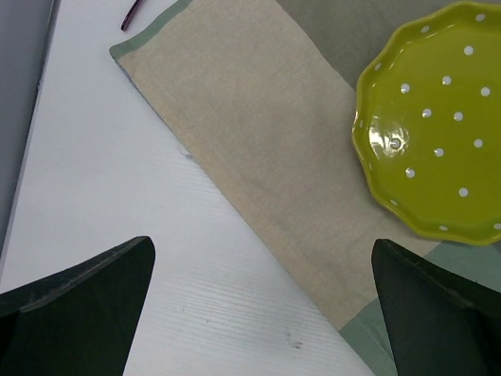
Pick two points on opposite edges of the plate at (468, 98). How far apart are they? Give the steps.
Real size ≈ 20.3 cm
Opposite edges: (467, 2), (467, 242)
Apparent size = 242 − 2 = 240 px
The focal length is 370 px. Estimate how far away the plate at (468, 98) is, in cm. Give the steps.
Depth = focal length × real size ÷ apparent size = 370 × 20.3 ÷ 240 = 31.3 cm
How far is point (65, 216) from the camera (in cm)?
34.8
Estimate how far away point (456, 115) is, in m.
0.327
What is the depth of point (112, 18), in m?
0.350
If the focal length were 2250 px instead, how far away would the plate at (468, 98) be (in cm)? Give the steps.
Depth = focal length × real size ÷ apparent size = 2250 × 20.3 ÷ 240 = 190.3 cm
